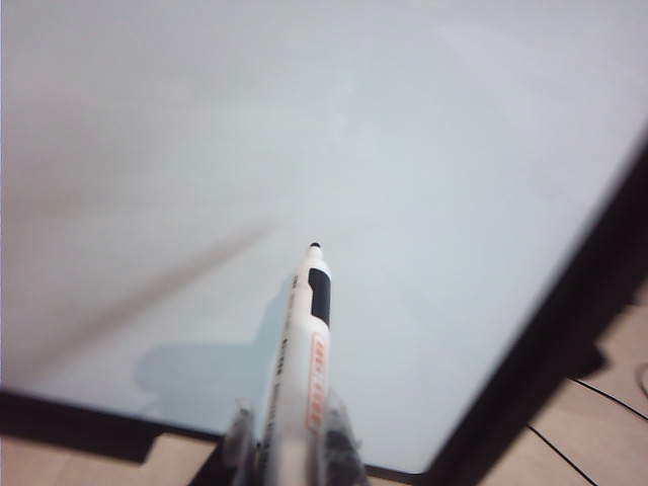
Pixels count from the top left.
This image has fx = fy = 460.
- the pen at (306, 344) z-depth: 5.1 inches
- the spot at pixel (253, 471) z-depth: 3.2 inches
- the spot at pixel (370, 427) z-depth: 13.5 inches
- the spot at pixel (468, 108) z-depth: 7.9 inches
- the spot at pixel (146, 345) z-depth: 12.2 inches
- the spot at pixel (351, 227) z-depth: 9.5 inches
